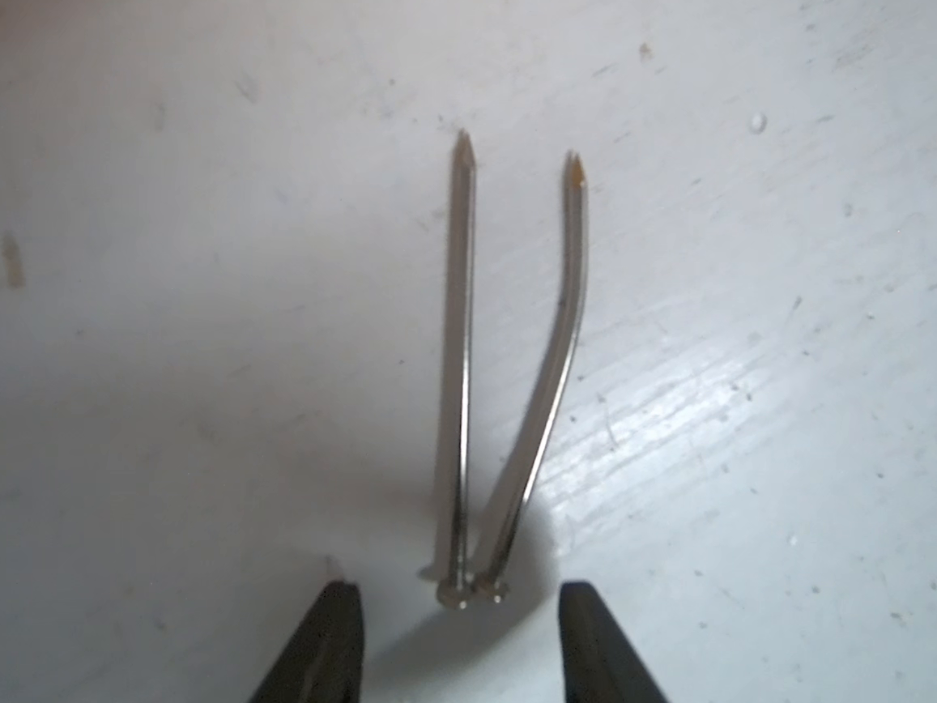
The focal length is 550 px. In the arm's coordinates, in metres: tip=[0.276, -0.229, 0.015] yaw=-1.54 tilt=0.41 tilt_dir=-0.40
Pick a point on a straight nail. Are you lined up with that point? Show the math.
Straight nail: pixel (462, 225)
Spot straight below the gripper: (460, 587)
Error right in the image: about 0.001 m
Error up in the image: about 0.062 m
Image right, in the arm's axes = (cos(yaw), sin(yaw)) = (cos(-1.54), sin(-1.54)) = (0.031, -1.000)
Image up, in the arm's axes = (-sin(yaw), cos(yaw)) = (1.000, 0.031)
Move = error right * image right + error up * image up = 0.001 * (0.031, -1.000) + 0.062 * (1.000, 0.031) = (0.062, 0.001) m
Target = tip + move = (0.276, -0.229) + (0.062, 0.001) = (0.338, -0.228) m
Length of the move = sqrt(0.062^2 + 0.001^2) = 0.062 m
Lined up (within 0.02 m)? 0.062 >= 0.02, so no
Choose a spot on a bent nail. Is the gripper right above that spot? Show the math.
Bent nail: pixel (558, 360)
Spot straight below the gripper: (460, 587)
Error right in the image: about 0.018 m
Error up in the image: about 0.039 m
Image right, in the arm's axes = (cos(yaw), sin(yaw)) = (cos(-1.54), sin(-1.54)) = (0.031, -1.000)
Image up, in the arm's axes = (-sin(yaw), cos(yaw)) = (1.000, 0.031)
Move = error right * image right + error up * image up = 0.018 * (0.031, -1.000) + 0.039 * (1.000, 0.031) = (0.040, -0.017) m
Target = tip + move = (0.276, -0.229) + (0.040, -0.017) = (0.316, -0.246) m
Length of the move = sqrt(0.040^2 + (-0.017)^2) = 0.043 m
Lined up (within 0.02 m)? 0.043 >= 0.02, so no
